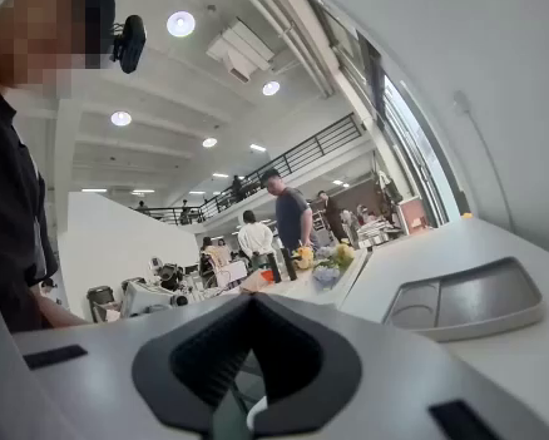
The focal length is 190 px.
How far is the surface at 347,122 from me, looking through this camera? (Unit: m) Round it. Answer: Roughly 4.60 meters from the viewpoint.
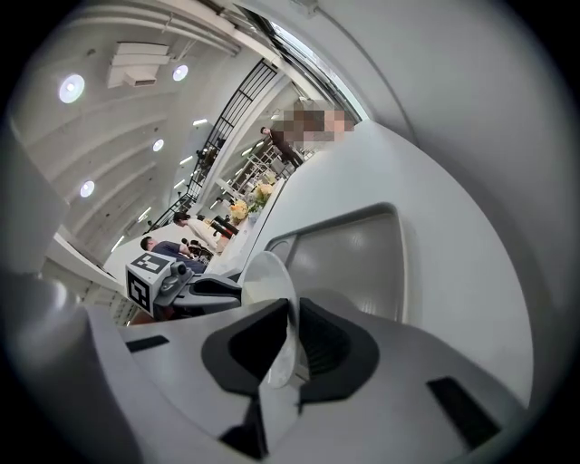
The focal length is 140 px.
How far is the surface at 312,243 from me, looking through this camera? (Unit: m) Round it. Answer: Roughly 0.27 meters from the viewpoint.
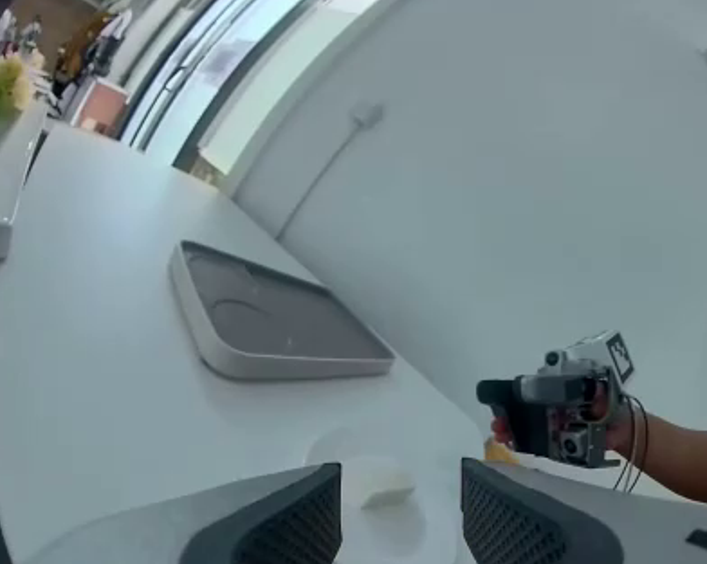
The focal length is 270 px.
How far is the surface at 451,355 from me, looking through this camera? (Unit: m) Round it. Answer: Roughly 0.66 meters from the viewpoint.
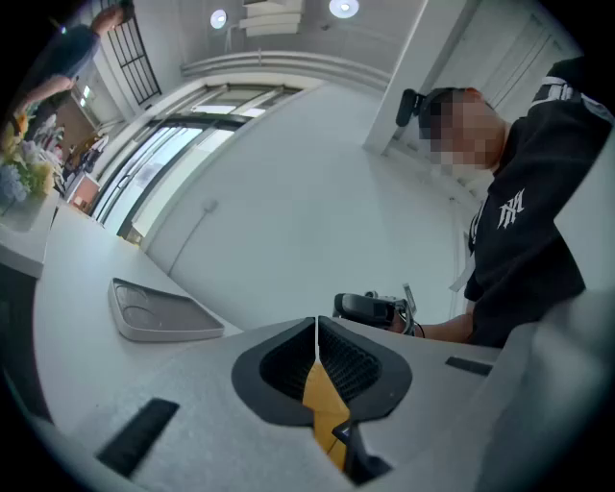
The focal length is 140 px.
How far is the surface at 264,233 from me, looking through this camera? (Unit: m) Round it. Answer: Roughly 0.82 meters from the viewpoint.
